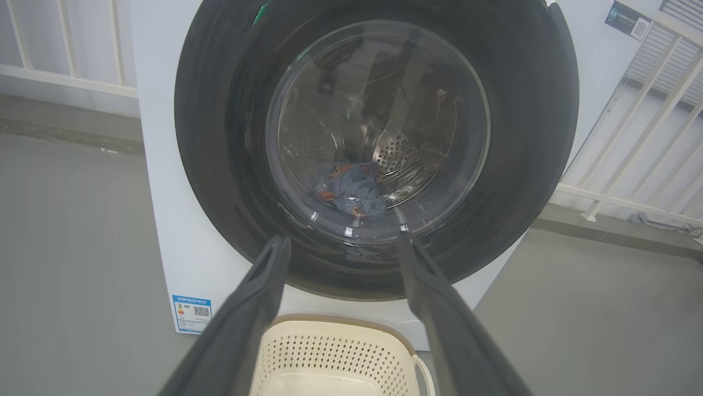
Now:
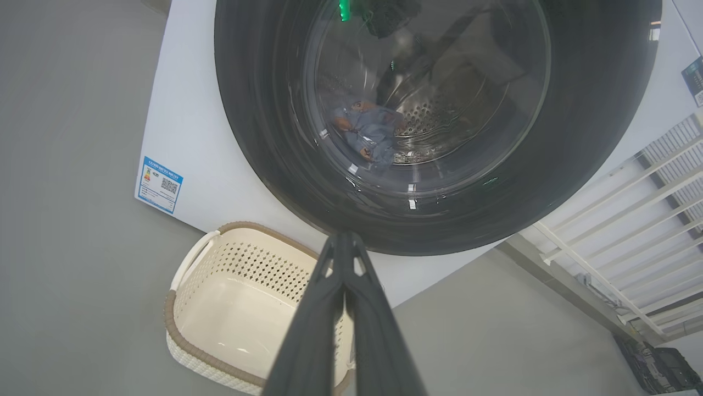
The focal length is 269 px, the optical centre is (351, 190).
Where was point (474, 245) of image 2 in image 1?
[500, 250]
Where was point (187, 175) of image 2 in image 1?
[210, 296]
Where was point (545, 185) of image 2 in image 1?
[531, 173]
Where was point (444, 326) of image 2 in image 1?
[516, 333]
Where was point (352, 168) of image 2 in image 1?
[348, 231]
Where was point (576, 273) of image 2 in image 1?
[628, 215]
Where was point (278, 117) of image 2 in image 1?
[266, 216]
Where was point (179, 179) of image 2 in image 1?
[207, 302]
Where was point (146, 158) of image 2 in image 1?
[174, 296]
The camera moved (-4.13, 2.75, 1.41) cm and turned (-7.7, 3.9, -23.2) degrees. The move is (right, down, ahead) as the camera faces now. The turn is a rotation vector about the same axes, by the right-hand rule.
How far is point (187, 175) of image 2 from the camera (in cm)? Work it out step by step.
In image 1: (210, 296)
Lens distortion: small
Without the rotation = (210, 296) rotated by (7.7, -3.9, 23.2) degrees = (167, 193)
Parallax in x = 167 − 187 = -20 px
Pixels from centre = 167 − 351 = -184 px
Depth = (focal length × move right − pixels from centre × move ahead) / parallax = (269 × (-4.13) − (-184) × 1.41) / (-20) = (-1110.97 − (-259.44)) / (-20) = -851.53 / (-20) = 42.6 cm
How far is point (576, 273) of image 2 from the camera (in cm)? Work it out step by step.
In image 1: (628, 215)
Lens distortion: too large to triangulate
Depth by eye ≈ 149.1 cm
